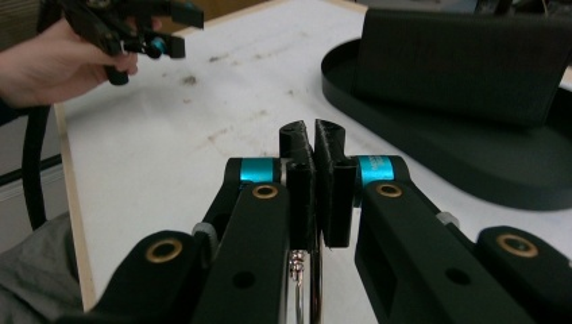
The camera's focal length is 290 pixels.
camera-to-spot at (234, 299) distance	47 mm.
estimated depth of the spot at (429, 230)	62 mm.
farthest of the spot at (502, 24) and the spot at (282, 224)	The spot at (502, 24).
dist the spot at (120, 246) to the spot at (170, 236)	219 mm.
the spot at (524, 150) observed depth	265 mm.
